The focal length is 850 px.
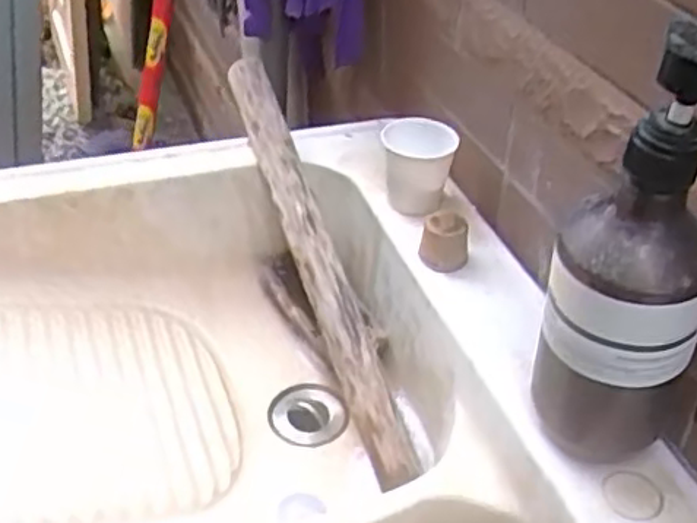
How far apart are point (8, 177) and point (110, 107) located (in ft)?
4.935

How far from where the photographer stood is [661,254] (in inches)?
15.67

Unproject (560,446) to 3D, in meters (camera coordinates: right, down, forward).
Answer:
(0.126, 0.110, 0.501)

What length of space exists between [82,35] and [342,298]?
5.565ft

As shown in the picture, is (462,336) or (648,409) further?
(462,336)

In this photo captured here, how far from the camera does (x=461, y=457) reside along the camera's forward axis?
57.0 cm

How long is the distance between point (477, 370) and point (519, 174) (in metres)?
0.155

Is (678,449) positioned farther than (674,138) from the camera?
Yes

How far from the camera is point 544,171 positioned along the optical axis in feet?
1.952

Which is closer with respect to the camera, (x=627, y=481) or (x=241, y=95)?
(x=627, y=481)

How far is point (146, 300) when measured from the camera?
2.501 ft

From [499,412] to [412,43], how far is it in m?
0.356

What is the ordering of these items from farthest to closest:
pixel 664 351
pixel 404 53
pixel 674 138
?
pixel 404 53 > pixel 664 351 > pixel 674 138

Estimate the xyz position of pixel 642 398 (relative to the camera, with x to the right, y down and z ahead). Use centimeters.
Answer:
(16.0, 7.4, 45.8)

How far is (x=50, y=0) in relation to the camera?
83.51 inches

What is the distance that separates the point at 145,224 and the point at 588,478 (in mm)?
427

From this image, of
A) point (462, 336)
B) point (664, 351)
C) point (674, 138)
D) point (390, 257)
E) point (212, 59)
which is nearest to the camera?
point (674, 138)

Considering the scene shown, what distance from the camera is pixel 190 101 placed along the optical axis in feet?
6.960

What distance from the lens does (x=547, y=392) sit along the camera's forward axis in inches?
19.29

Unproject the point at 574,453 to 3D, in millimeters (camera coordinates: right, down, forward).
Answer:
(135, 114, 501)

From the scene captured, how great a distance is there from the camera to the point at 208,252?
30.16 inches

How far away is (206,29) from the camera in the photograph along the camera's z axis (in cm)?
161.8

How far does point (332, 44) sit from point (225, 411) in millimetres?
397
